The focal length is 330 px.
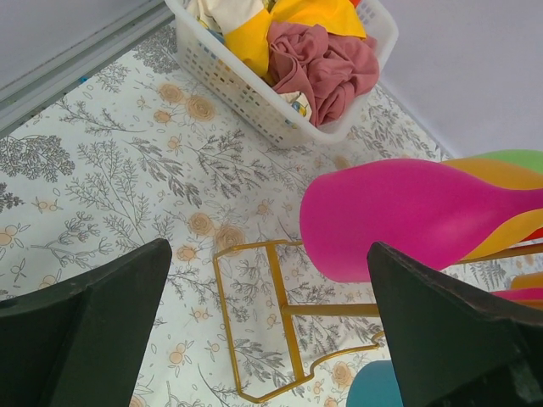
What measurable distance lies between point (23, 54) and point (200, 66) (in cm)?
18.6

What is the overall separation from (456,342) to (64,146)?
1.258ft

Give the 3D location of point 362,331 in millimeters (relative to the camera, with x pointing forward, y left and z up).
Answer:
(452, -123, -171)

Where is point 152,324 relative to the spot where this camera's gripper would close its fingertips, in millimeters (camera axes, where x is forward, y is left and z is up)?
(-17, 45, -28)

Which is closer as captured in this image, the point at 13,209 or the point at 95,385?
the point at 95,385

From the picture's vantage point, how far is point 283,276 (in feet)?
1.375

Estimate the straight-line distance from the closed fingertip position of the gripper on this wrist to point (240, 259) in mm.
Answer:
255

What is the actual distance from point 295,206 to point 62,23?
35.2 cm

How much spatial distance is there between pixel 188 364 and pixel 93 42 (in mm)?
395

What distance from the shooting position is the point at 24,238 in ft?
0.983

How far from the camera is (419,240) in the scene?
172 mm

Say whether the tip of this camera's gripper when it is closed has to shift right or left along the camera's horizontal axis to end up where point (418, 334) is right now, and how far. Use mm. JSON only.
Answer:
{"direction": "right", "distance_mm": 49}

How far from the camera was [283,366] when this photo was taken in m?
0.382

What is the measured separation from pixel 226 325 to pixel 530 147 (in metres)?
0.682

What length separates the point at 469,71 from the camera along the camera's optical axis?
601mm

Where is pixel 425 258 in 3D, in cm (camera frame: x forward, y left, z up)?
(17.6, -8.2, -2.7)

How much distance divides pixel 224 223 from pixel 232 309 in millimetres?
102

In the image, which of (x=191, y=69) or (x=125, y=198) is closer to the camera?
(x=125, y=198)

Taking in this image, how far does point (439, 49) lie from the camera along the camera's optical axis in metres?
0.599

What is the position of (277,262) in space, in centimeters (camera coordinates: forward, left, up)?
(36.5, -0.4, -6.0)

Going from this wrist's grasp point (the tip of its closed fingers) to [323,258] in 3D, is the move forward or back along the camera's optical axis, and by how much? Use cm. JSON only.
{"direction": "forward", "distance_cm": 6.8}

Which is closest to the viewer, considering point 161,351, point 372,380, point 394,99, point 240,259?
point 372,380

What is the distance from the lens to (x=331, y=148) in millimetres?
537

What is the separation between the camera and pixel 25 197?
0.310 meters

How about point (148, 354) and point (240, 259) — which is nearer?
point (148, 354)

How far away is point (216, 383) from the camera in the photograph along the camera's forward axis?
1.118 feet

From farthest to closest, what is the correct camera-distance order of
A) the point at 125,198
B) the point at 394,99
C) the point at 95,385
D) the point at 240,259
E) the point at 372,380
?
1. the point at 394,99
2. the point at 240,259
3. the point at 125,198
4. the point at 372,380
5. the point at 95,385
